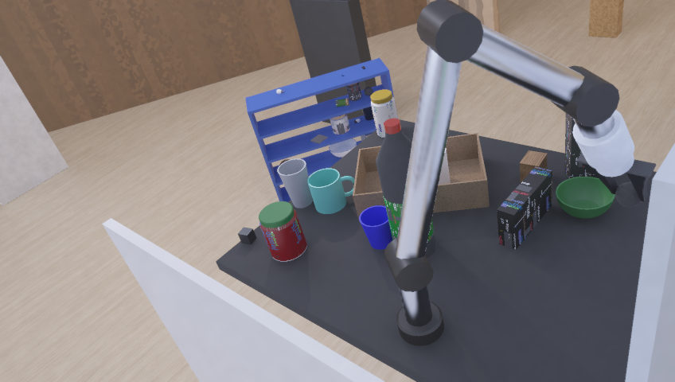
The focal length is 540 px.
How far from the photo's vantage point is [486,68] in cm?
70.5

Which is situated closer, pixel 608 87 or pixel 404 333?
pixel 608 87

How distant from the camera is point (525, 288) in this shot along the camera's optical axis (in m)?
1.01

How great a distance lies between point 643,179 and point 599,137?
0.390 feet

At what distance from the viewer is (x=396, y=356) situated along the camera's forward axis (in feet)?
3.12

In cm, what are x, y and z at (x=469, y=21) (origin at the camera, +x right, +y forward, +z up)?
(15.9, 65.4, 20.6)

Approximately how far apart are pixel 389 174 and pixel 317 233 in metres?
0.33

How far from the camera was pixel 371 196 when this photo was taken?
4.052 ft

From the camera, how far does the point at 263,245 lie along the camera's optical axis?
1.29 metres

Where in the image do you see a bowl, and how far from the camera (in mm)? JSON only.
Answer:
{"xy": [584, 196], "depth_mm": 1159}

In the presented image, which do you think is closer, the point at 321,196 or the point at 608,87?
the point at 608,87

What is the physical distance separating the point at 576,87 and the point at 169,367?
1997mm

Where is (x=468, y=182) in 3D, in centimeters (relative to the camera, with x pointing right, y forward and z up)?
(28.7, 118.3, 1.8)

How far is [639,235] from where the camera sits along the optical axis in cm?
104.9

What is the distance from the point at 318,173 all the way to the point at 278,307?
1158mm

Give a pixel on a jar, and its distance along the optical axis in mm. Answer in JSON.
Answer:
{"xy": [282, 231], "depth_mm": 1165}

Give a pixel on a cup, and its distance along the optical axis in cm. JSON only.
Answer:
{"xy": [296, 181], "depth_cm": 131.8}

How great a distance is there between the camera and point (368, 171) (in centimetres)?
143.2

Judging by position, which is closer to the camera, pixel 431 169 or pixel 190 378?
pixel 431 169

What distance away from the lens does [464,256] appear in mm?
1110
